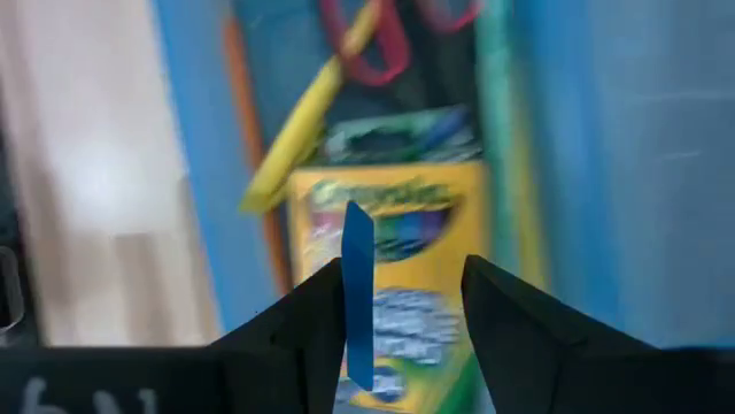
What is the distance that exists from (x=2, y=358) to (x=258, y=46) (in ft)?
0.547

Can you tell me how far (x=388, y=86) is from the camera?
0.495 feet

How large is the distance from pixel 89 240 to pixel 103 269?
0.018m

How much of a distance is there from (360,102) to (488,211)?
2.80 inches

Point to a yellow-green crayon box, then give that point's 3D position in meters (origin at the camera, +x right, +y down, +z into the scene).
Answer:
(396, 259), at (0.009, 0.018, 0.134)

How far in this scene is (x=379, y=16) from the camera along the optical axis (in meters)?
0.152

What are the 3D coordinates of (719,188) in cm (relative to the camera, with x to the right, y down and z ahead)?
(14.3, -0.8, 15.2)

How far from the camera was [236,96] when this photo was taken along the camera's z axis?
0.174 metres

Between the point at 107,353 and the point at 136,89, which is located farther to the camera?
the point at 136,89

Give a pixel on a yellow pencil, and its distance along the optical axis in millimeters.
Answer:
(296, 128), 162 millimeters

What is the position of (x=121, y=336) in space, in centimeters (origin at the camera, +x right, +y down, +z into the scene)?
(-13.8, 7.1, 20.4)

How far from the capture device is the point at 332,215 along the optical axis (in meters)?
0.141

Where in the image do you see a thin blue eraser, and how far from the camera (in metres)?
(358, 289), 0.093 metres

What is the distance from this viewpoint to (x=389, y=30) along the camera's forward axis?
0.497 feet

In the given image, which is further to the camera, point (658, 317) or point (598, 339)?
point (658, 317)

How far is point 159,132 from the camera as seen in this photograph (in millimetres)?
188

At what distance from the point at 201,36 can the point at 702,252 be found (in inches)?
9.51

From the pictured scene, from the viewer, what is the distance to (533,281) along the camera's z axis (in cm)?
15.5

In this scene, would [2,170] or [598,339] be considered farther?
[2,170]

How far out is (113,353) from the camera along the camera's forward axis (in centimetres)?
3.5
